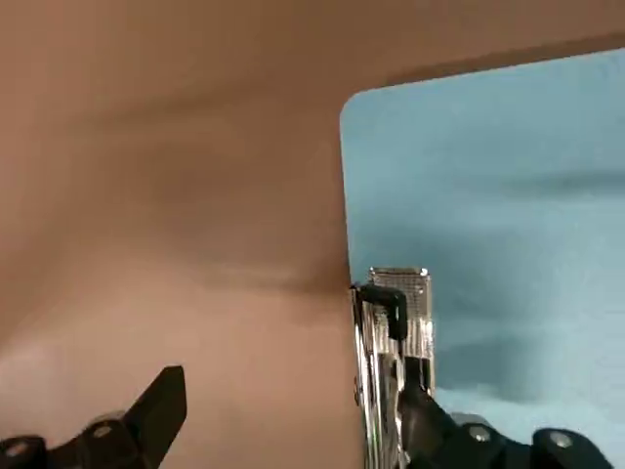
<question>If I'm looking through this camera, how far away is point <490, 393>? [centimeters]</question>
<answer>Around 14.4 centimetres</answer>
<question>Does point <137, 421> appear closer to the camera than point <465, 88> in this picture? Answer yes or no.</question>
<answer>Yes</answer>
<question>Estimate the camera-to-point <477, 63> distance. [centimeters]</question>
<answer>Around 12.6 centimetres</answer>
